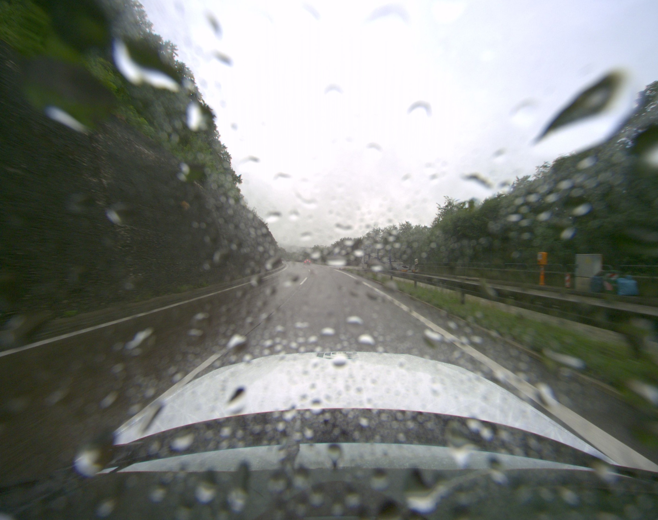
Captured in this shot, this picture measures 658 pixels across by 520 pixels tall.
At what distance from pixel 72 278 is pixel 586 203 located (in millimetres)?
29097

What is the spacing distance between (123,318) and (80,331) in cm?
125

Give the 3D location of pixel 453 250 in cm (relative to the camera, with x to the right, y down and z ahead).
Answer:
(1476, -96, 3029)

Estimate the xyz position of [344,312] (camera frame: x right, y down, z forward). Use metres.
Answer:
(0.32, 1.54, 7.18)

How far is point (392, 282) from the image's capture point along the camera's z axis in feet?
43.3

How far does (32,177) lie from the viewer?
7.03 metres

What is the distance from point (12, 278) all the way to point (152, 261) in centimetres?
478

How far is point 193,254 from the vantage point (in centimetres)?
1402

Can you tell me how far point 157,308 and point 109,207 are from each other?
4.40 m

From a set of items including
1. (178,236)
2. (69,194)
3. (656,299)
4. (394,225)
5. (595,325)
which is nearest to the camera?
(595,325)

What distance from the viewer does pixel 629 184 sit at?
1360 cm

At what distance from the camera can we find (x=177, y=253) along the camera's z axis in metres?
12.7

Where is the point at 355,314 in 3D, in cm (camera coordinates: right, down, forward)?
(60, 151, 674)

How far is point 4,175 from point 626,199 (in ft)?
95.6

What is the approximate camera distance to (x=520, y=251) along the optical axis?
70.7 ft

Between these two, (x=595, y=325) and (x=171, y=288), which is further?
(x=171, y=288)

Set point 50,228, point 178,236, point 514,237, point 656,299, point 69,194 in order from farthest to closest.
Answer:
point 514,237
point 178,236
point 656,299
point 69,194
point 50,228

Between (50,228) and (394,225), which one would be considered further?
(394,225)

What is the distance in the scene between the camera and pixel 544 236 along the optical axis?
17.1 meters

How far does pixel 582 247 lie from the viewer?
49.0 feet

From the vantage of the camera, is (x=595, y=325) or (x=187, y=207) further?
(x=187, y=207)

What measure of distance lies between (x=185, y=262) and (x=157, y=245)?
2.03 metres

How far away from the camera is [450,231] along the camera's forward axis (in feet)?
101
